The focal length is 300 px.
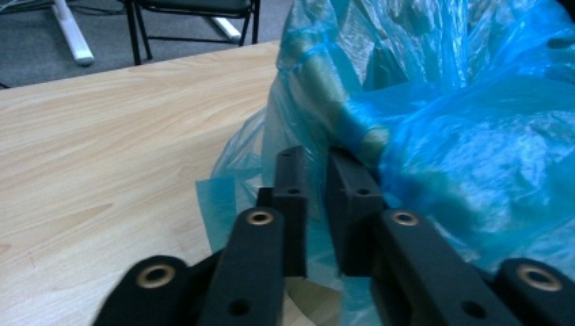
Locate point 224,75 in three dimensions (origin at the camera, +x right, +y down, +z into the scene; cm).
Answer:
(-9.1, -12.6, 42.2)

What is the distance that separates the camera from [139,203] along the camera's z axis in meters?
0.269

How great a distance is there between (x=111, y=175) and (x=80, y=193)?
0.029m

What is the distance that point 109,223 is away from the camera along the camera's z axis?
252mm

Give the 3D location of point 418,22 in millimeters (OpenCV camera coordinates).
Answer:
(64, -69, 143)

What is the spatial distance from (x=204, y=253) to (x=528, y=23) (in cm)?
27.7

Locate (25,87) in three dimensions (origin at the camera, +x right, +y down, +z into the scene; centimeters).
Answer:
(-29.7, -8.5, 33.0)

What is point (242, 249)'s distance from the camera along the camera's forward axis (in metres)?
0.061

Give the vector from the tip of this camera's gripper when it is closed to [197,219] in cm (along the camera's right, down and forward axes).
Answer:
(-9.2, 4.4, 15.6)

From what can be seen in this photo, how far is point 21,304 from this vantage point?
20.4 centimetres

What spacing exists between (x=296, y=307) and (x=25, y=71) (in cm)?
153.0

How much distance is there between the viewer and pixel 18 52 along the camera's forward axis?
49.81 inches

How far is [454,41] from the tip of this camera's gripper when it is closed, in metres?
0.112

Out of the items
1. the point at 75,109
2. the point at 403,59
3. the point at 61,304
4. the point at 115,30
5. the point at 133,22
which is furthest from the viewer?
the point at 115,30

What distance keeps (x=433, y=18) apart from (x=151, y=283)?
165mm

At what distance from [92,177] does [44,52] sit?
1451 mm

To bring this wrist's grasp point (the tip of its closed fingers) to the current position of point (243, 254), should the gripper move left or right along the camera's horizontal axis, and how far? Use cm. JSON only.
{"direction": "left", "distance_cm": 1.8}

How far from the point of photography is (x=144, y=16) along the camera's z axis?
5.207 ft

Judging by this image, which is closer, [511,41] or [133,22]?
[511,41]

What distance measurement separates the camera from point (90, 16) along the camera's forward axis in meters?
1.550

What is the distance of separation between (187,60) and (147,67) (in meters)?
0.057

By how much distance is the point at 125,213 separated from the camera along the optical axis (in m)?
0.260

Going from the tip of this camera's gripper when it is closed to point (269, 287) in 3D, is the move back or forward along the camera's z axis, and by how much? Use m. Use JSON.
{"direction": "back", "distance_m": 0.062}

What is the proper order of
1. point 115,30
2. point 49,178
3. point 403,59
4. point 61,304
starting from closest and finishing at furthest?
point 403,59 < point 61,304 < point 49,178 < point 115,30

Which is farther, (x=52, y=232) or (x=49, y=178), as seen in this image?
(x=49, y=178)

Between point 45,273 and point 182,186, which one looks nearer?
point 45,273

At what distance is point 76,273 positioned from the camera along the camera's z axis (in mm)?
222
